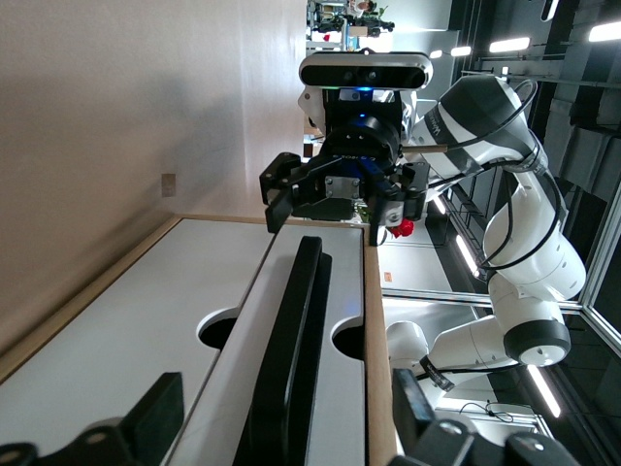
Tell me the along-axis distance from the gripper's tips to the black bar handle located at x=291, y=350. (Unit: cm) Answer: Approx. 1.2 centimetres.
